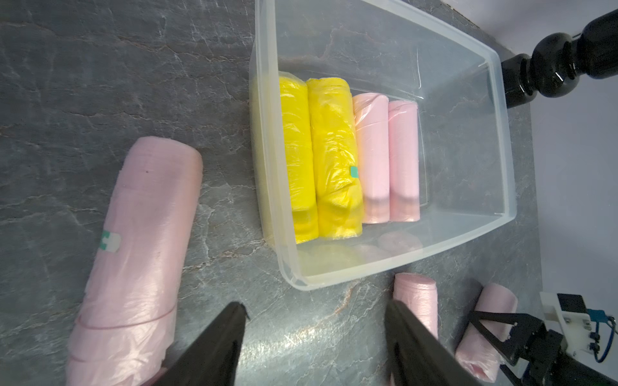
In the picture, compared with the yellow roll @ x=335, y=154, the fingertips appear lower.
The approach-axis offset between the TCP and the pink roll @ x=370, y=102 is 175mm.
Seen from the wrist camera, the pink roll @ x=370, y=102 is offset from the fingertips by 61mm to the right.
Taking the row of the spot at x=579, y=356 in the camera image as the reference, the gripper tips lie above it.
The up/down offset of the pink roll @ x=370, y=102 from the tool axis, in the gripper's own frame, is 63mm up.
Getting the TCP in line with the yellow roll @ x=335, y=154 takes 22mm to the right and 27mm up.
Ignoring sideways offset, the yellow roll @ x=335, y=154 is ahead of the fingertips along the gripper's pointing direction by 124mm.
